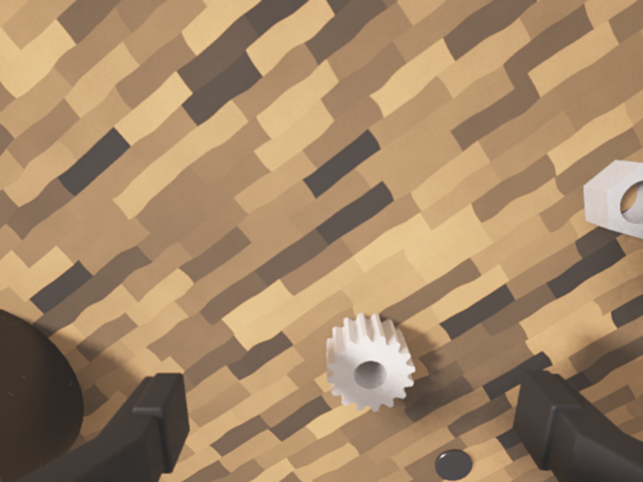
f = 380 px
**Question:** Depth of the coin seen at (x=453, y=465) from the viewer (inches)? No need to be exact.
**Answer:** 8

**Question:** Compare the depth of the nut seen at (x=609, y=196) and the gear seen at (x=369, y=374). Which is farther?
**Answer:** gear

**Question:** Which one is less deep in the scene, the spot at pixel (x=193, y=91) or the spot at pixel (x=433, y=334)?
**Answer:** spot at pixel (x=193, y=91)

